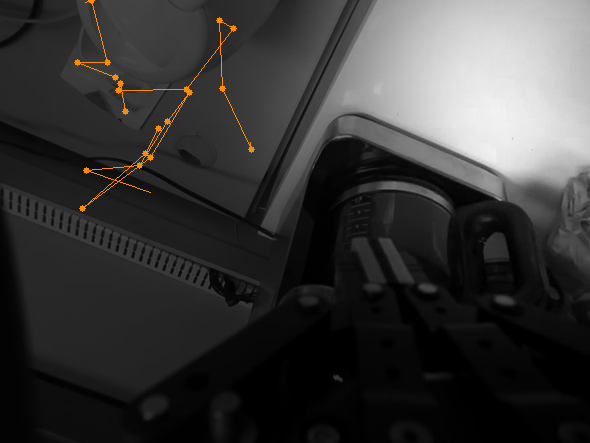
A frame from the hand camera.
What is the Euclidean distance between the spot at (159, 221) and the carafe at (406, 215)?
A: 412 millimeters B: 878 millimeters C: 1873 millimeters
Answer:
A
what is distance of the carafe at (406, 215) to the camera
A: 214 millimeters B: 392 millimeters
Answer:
B
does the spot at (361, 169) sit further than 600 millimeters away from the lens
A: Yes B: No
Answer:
B
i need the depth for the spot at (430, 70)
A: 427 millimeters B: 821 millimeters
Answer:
A
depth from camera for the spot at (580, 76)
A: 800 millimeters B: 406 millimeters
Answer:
B
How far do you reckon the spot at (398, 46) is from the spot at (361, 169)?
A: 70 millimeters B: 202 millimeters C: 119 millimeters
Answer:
C
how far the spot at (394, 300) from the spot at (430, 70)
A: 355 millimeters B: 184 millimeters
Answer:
A
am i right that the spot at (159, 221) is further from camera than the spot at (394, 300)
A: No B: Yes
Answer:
B
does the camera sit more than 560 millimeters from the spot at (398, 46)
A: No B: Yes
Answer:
A
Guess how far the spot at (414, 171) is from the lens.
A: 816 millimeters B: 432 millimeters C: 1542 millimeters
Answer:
B
